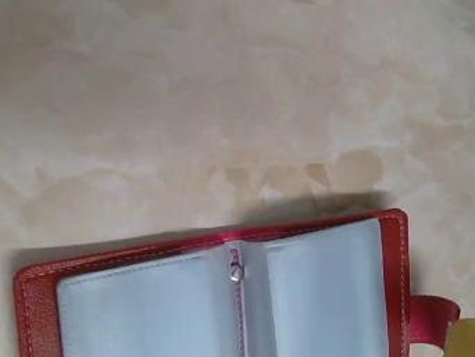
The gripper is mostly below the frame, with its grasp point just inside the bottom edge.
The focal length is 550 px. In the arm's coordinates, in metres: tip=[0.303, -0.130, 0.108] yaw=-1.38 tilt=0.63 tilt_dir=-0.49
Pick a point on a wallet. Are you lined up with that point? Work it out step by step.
Wallet: pixel (238, 350)
Where the gripper would land, going straight down: (55, 256)
Error right in the picture ≈ 0.066 m
Error up in the picture ≈ -0.038 m
Picture right, in the arm's axes = (cos(yaw), sin(yaw)) = (cos(-1.38), sin(-1.38)) = (0.190, -0.982)
Picture up, in the arm's axes = (-sin(yaw), cos(yaw)) = (0.982, 0.190)
Move = error right × picture right + error up × picture up = 0.066 × (0.190, -0.982) + (-0.038) × (0.982, 0.190) = (-0.025, -0.072) m
Target = tip + move = (0.303, -0.130) + (-0.025, -0.072) = (0.278, -0.202) m
Distance to move = √((-0.025)² + (-0.072)²) = 0.076 m
Lined up (within 0.02 m)? 0.076 ≥ 0.02, so no
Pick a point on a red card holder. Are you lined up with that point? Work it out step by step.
Red card holder: pixel (417, 318)
Where the gripper would land, going straight down: (55, 256)
Error right in the picture ≈ 0.150 m
Error up in the picture ≈ -0.036 m
Picture right, in the arm's axes = (cos(yaw), sin(yaw)) = (cos(-1.38), sin(-1.38)) = (0.190, -0.982)
Picture up, in the arm's axes = (-sin(yaw), cos(yaw)) = (0.982, 0.190)
Move = error right × picture right + error up × picture up = 0.150 × (0.190, -0.982) + (-0.036) × (0.982, 0.190) = (-0.007, -0.154) m
Target = tip + move = (0.303, -0.130) + (-0.007, -0.154) = (0.296, -0.284) m
Distance to move = √((-0.007)² + (-0.154)²) = 0.154 m
Lined up (within 0.02 m)? 0.154 ≥ 0.02, so no
